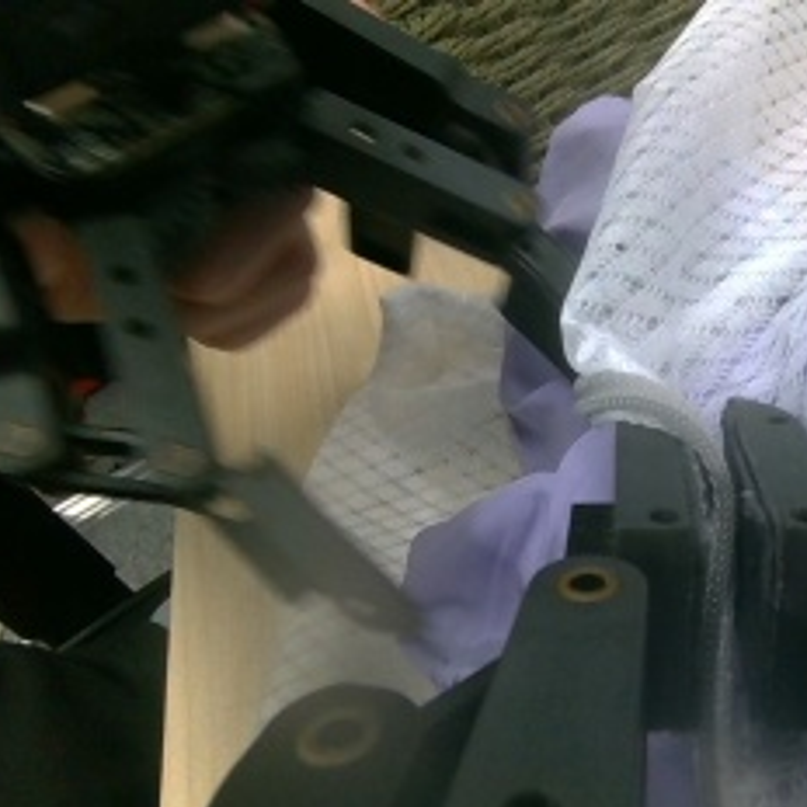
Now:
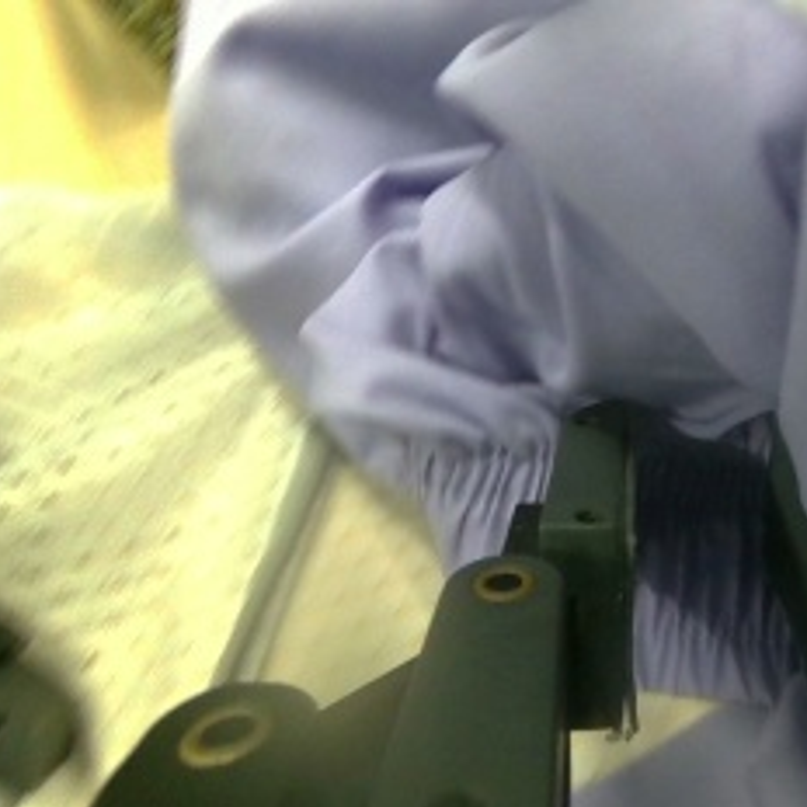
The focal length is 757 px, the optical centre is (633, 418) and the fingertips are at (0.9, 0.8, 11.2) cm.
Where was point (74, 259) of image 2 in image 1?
[450, 337]
